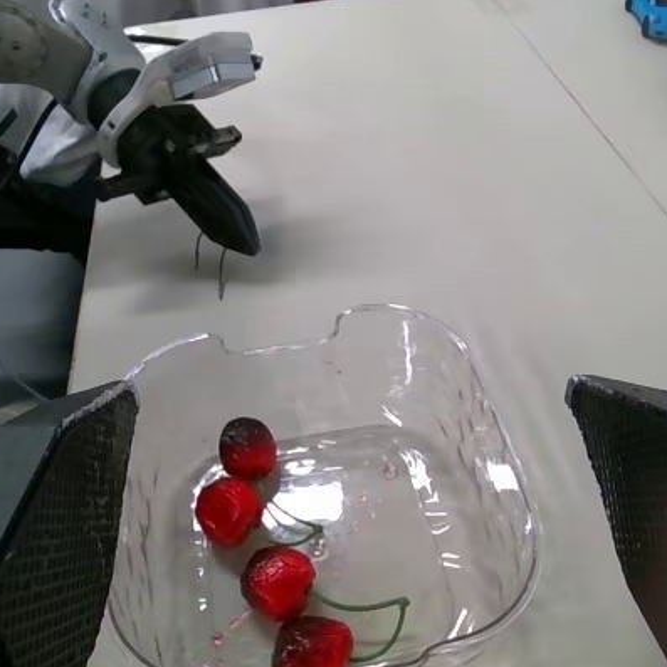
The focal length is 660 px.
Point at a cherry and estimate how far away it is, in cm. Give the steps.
Position in the image: (249, 447)
Endpoints: (247, 417), (247, 479)
Apparent span = 479 - 417 = 62 px
Actual span ≈ 3.0 cm
Depth = focal length · actual span / apparent span = 660 · 3.0 / 62 = 31.9 cm
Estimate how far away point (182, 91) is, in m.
0.384
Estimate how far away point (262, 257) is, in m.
0.433
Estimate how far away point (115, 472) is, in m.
0.091
